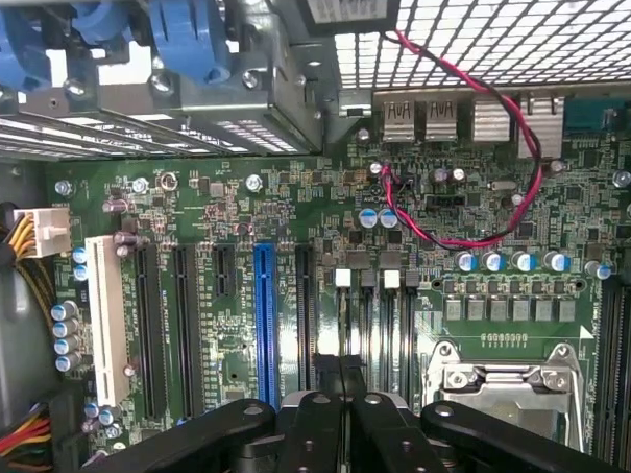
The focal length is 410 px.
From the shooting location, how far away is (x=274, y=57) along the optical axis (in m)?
0.09

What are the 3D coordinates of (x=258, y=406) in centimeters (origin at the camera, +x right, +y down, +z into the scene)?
(-1.4, 4.2, 10.1)

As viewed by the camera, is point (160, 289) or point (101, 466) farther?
point (160, 289)

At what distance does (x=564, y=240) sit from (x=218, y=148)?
165 millimetres

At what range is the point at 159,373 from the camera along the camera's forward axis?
8.48 inches

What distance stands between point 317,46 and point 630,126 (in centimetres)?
14.8

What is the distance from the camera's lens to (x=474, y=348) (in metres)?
0.20

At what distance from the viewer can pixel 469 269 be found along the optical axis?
19.6 centimetres

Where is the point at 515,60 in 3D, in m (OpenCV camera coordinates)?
(0.061, -0.053, 0.123)

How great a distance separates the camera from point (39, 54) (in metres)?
0.09

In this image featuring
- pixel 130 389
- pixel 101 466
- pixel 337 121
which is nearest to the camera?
pixel 101 466

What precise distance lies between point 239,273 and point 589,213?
0.560 ft

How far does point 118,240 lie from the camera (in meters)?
0.20

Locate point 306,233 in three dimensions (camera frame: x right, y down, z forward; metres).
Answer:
(-0.005, -0.001, 0.203)

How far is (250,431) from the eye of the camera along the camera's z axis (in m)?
0.09

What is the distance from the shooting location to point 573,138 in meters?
0.19

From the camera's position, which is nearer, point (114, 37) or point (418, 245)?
point (114, 37)

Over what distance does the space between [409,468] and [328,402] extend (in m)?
0.04

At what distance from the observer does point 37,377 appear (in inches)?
8.33

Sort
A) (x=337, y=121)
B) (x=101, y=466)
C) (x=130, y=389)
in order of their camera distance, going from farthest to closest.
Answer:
(x=130, y=389) → (x=337, y=121) → (x=101, y=466)

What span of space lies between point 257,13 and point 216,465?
0.321 feet

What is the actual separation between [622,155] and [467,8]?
145mm

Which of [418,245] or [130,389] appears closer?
[418,245]
